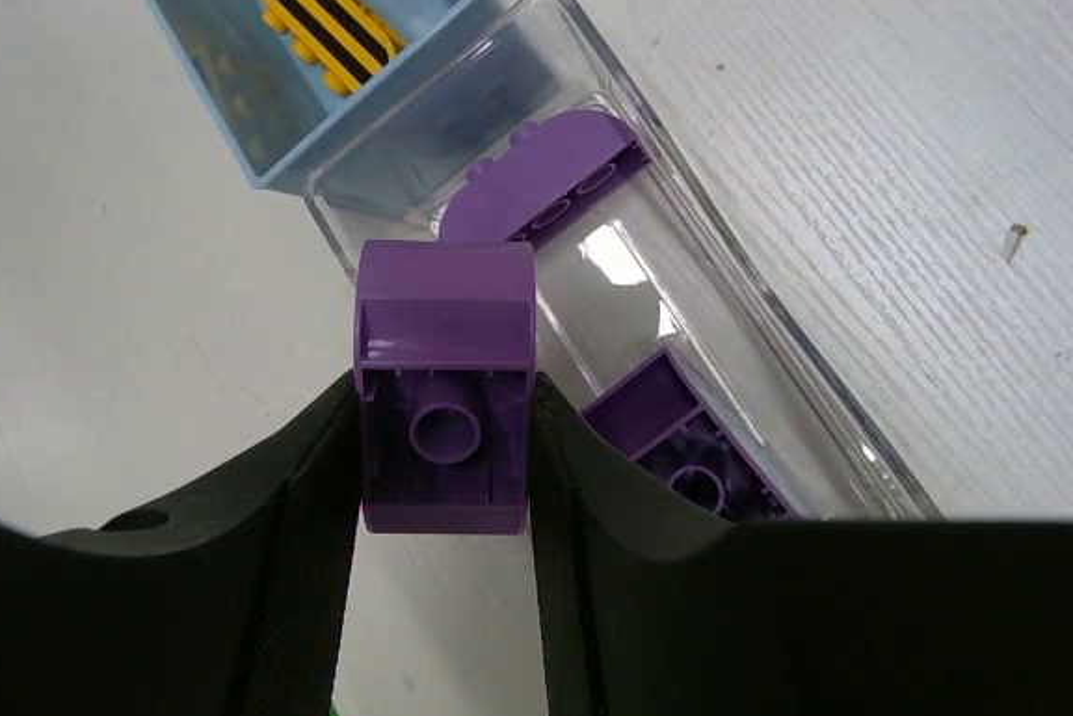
Q: Suppose another picture is butted against this photo's left edge. Is the blue container at (274, 103) nearer that shared border than the opposite edge?
A: yes
Q: In a camera frame with z pointing forward, is the z-offset from the yellow lego at (343, 36) to the purple lego at (443, 311) positive or negative?
A: negative
Q: Does hugging the left side of the frame give less or more clearance from the yellow lego at (343, 36) than hugging the right side?
A: less
